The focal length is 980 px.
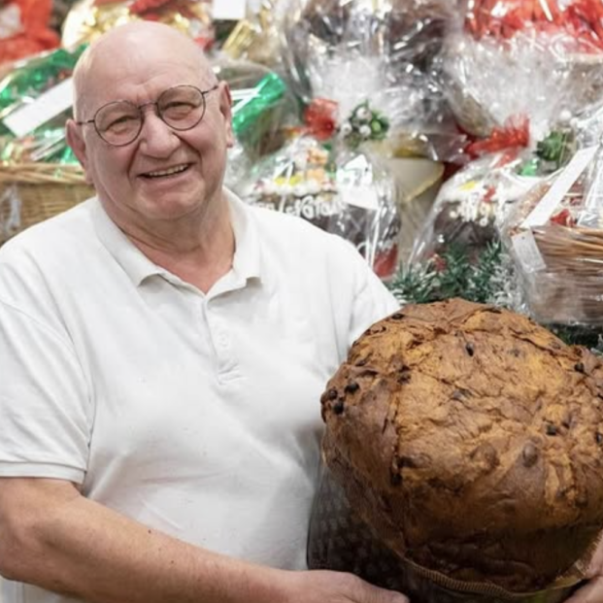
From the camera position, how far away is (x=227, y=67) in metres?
2.31

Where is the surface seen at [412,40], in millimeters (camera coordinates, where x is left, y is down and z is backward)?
(-256, -604, -2265)

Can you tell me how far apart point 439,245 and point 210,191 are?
66 centimetres

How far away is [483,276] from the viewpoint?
1.72 metres

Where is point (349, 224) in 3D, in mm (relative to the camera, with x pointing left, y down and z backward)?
(-99, -160, -2045)

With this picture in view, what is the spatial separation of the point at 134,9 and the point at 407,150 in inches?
32.3

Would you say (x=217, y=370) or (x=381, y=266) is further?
(x=381, y=266)

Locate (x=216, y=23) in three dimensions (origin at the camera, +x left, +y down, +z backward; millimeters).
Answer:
(216, -702, -2474)

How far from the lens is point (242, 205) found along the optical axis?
158 cm

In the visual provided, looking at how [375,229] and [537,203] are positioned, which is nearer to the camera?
[537,203]

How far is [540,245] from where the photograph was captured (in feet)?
4.99

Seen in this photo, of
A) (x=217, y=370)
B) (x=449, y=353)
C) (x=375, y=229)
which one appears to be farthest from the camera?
(x=375, y=229)

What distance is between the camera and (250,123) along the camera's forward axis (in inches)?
89.0

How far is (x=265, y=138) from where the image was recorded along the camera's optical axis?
91.8 inches

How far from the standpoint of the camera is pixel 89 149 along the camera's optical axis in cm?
141

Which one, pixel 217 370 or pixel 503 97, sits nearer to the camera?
pixel 217 370

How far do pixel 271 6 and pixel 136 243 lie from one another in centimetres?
122

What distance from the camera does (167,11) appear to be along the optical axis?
2488mm

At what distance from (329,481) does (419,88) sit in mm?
1296

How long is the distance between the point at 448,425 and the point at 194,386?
442 mm

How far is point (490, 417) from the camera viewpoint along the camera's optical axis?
3.42 feet

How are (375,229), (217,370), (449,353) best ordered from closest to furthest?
(449,353)
(217,370)
(375,229)

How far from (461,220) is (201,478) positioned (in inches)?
32.8
